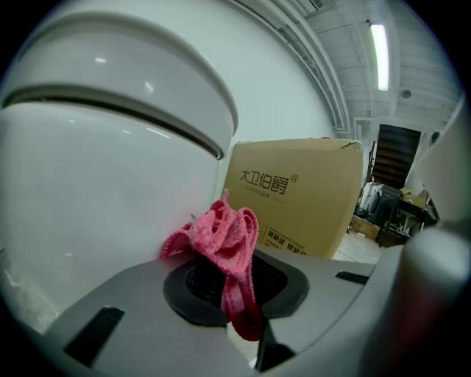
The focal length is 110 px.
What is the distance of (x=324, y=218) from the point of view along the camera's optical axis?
0.314 meters

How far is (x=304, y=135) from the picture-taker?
4.616 ft

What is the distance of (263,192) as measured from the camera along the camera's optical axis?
0.548 meters

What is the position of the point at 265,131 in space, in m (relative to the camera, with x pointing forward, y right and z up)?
(1.005, 0.330, 0.567)

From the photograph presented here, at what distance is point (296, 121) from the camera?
48.34 inches

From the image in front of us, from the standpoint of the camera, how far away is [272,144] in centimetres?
53.6

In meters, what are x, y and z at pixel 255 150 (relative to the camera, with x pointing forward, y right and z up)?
(0.636, 0.133, 0.232)

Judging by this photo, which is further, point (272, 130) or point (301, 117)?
point (301, 117)

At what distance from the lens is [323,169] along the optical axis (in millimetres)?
333

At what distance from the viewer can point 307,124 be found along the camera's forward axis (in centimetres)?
140.1

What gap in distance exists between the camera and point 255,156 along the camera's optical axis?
628 mm

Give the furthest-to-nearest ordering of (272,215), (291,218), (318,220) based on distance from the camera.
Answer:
(272,215) > (291,218) > (318,220)

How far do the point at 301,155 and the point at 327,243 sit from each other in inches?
13.73

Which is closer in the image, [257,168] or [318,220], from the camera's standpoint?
[318,220]

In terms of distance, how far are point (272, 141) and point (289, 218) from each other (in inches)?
15.44

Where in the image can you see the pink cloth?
(224, 237)

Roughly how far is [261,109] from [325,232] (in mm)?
1085

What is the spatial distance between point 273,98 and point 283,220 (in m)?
1.218
